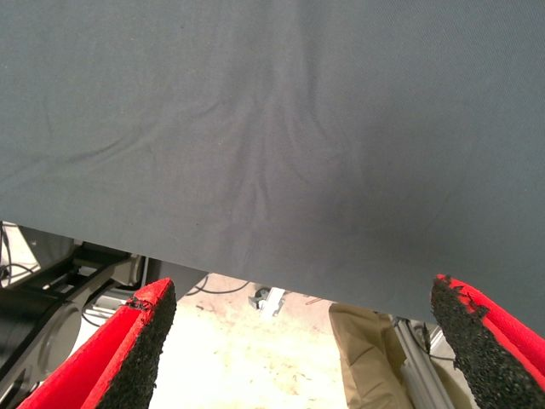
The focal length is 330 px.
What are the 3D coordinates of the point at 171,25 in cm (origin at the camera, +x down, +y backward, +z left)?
(-11.7, -21.7, 7.1)

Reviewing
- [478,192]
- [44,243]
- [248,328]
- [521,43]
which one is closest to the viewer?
[521,43]

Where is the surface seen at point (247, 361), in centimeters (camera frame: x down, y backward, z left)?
(76.1, -153.5, 14.0)

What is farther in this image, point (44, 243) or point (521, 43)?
point (44, 243)

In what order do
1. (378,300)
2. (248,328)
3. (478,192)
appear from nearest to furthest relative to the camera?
1. (478,192)
2. (378,300)
3. (248,328)

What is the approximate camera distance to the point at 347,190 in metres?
0.27

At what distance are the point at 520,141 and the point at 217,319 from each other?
1403mm

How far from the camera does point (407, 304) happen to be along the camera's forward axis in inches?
12.15

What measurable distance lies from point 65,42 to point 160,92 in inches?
2.73

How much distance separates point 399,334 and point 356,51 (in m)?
0.95

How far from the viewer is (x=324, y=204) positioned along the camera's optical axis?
0.884 feet

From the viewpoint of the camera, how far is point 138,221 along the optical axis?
27.4 cm

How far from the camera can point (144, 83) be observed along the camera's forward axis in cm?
23.1

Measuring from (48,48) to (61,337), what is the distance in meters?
0.49

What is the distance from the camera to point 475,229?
0.28 m

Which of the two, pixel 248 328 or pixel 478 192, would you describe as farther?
pixel 248 328

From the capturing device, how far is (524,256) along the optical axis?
28.9 centimetres

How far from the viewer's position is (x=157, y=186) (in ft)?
0.86

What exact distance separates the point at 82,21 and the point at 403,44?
21.7 centimetres

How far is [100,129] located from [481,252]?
33.2 cm

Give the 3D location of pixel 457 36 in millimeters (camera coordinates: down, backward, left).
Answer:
(-112, -221, -124)

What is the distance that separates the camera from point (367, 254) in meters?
0.29

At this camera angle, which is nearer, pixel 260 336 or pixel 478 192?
pixel 478 192
